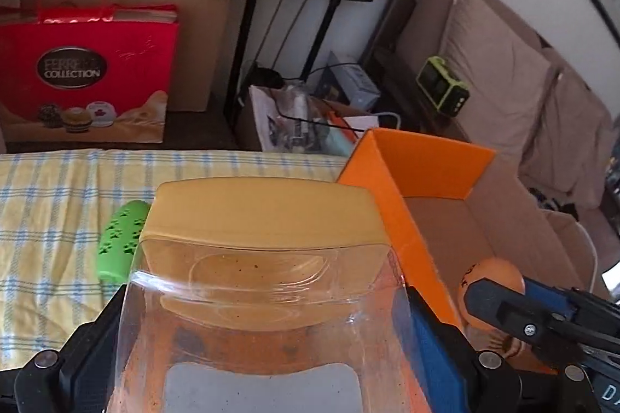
how big is the yellow-orange lid at [265, 214] lengthwise
[A] 18 cm
[B] 8 cm
[B] 8 cm
